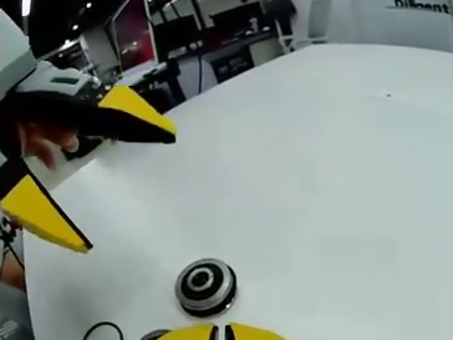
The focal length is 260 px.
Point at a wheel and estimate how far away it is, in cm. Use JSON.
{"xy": [205, 285], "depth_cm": 16.9}
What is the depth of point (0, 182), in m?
0.10
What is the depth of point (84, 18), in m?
3.52
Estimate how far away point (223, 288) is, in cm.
16.7
